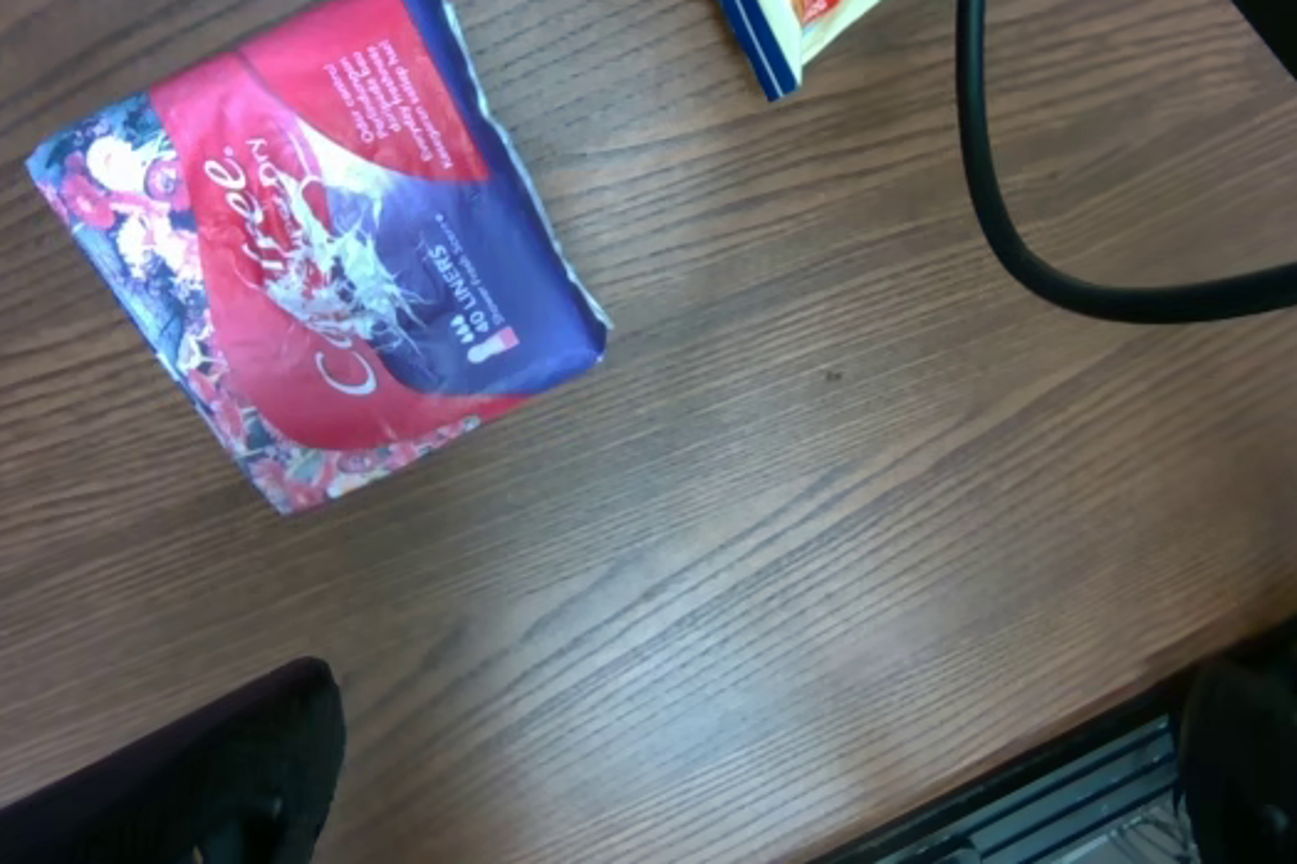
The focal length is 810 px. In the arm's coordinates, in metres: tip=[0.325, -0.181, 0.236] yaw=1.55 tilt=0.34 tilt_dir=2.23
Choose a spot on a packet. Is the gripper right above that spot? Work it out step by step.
Packet: pixel (295, 204)
Going straight down, the gripper lands at: (584, 361)
Offset right in the picture ≈ -0.084 m
Offset up in the picture ≈ 0.060 m
Picture right, in the arm's axes = (cos(yaw), sin(yaw)) = (cos(1.55), sin(1.55)) = (0.021, 1.000)
Picture up, in the arm's axes = (-sin(yaw), cos(yaw)) = (-1.000, 0.021)
Move = offset right × picture right + offset up × picture up = -0.084 × (0.021, 1.000) + 0.060 × (-1.000, 0.021) = (-0.062, -0.083) m
New position = tip + move = (0.325, -0.181) + (-0.062, -0.083) = (0.263, -0.264) m
Length of the move = √((-0.062)² + (-0.083)²) = 0.104 m
Lined up (within 0.02 m)? 0.104 ≥ 0.02, so no
